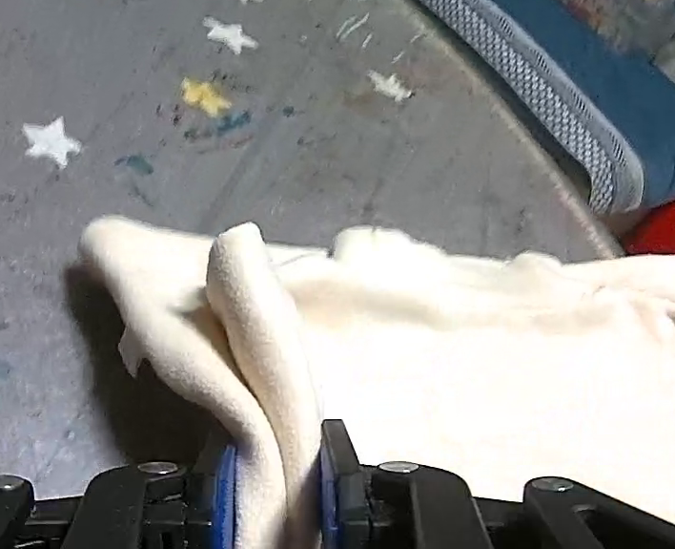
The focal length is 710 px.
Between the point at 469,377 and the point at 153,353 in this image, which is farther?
the point at 469,377

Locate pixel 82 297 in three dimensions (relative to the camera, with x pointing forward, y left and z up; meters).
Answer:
(0.198, 0.074, -0.007)

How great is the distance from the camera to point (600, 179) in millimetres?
1318

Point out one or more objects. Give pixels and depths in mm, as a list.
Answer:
- cream fleece garment (474,349): 226 mm

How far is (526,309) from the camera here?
0.247 metres

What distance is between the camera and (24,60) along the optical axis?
9.98 inches

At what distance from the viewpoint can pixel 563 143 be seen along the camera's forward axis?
1351 mm

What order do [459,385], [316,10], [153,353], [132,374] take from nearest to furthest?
[153,353] < [132,374] < [459,385] < [316,10]

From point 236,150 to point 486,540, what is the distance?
0.708 ft

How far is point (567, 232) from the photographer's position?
35.0cm

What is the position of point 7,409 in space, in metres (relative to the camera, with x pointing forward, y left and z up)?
(0.165, 0.084, -0.035)

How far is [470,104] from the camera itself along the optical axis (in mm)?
395

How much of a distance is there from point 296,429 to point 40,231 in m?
0.112

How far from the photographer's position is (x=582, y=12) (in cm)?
176.9

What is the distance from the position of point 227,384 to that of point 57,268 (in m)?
0.081

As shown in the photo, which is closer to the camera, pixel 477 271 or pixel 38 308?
pixel 38 308

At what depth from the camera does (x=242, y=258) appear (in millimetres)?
158

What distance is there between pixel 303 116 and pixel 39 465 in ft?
0.655
